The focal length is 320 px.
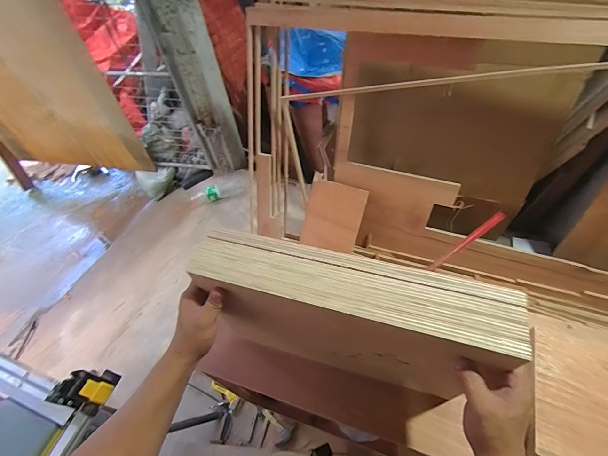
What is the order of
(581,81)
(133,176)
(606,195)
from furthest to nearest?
(133,176) → (606,195) → (581,81)

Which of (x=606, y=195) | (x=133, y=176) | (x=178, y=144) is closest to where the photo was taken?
(x=606, y=195)

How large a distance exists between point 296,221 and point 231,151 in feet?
2.248

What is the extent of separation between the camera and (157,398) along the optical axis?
1.353 ft

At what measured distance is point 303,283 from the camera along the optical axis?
1.312 feet

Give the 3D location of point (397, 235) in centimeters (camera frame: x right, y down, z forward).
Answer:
(51.4, 4.2, 174.0)

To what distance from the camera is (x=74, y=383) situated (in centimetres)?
64.6

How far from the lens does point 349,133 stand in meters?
1.538

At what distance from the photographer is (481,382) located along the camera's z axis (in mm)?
351

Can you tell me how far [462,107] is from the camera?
1452mm

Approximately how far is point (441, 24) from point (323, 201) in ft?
2.967

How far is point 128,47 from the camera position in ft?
7.244

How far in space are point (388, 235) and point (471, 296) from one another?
1.422 metres

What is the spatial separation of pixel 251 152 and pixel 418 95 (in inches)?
32.43

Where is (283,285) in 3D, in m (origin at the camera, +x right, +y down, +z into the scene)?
(-0.026, 0.072, 0.401)

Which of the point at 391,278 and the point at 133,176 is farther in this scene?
the point at 133,176

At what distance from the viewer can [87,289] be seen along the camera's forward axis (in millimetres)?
2014

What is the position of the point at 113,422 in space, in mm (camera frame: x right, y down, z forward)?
(-239, 244, 398)

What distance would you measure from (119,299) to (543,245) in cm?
245.9

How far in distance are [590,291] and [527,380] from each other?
1.567 meters

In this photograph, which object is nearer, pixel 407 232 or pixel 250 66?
pixel 250 66

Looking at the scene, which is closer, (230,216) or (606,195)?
(606,195)

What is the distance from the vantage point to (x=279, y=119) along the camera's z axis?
1.514m
